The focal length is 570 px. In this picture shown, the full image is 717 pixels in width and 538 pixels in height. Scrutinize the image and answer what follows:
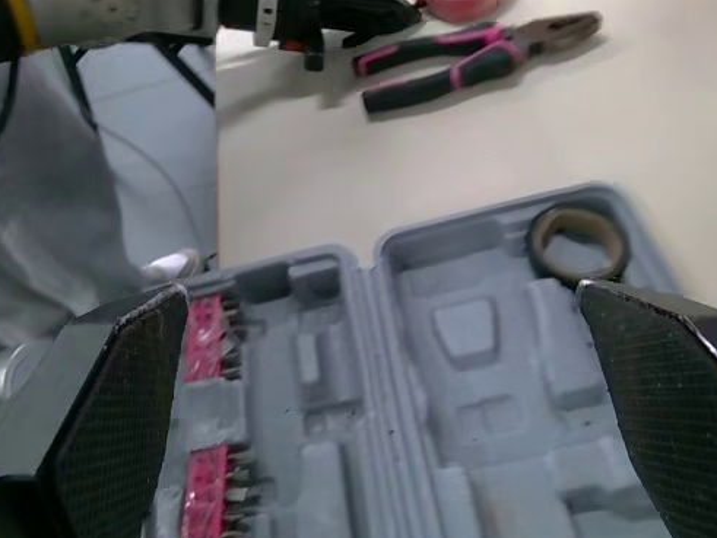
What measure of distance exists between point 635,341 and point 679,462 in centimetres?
1.8

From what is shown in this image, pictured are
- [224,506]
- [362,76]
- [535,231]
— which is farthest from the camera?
[362,76]

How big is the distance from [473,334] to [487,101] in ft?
0.539

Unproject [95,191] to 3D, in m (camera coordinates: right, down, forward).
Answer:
(-0.401, -0.118, 0.846)

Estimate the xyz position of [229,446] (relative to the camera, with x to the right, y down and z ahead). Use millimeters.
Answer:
(-55, 76, 242)

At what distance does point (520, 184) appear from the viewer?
307 mm

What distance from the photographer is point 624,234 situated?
26.2cm

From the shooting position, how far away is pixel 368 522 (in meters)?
0.212

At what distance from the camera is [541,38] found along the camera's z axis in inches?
13.84

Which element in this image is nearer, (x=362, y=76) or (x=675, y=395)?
(x=675, y=395)

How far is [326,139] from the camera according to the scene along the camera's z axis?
359mm

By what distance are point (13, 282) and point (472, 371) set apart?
0.655 meters

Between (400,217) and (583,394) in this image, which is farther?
(400,217)

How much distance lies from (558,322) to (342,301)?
3.89 inches

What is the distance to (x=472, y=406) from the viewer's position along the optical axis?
9.33 inches

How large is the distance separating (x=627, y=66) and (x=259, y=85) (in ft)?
0.792

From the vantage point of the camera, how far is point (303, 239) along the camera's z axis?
1.036 ft

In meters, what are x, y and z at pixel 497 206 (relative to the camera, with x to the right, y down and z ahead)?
(0.067, -0.030, 0.276)

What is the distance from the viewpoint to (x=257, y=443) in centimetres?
24.8

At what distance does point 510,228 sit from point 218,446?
0.167m

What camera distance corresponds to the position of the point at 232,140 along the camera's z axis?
0.377 meters

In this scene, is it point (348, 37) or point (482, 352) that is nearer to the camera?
point (482, 352)

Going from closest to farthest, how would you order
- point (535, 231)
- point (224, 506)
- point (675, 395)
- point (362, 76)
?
point (675, 395) → point (224, 506) → point (535, 231) → point (362, 76)
